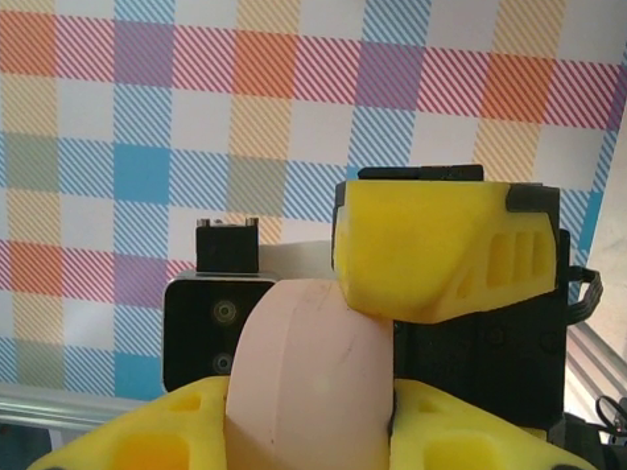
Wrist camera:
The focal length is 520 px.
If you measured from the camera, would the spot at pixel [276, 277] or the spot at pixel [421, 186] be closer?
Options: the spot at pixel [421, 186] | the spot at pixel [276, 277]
the spot at pixel [421, 186]
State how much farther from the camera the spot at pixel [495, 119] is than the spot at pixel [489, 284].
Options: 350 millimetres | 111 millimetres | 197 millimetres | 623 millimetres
623 millimetres
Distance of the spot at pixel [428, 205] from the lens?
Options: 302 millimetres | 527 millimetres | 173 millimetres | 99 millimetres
99 millimetres
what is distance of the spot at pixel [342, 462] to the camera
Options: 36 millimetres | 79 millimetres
79 millimetres
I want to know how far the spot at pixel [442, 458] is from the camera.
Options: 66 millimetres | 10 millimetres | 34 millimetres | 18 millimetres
66 millimetres
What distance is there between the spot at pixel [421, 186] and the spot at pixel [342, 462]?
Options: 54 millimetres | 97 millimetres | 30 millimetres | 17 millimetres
54 millimetres
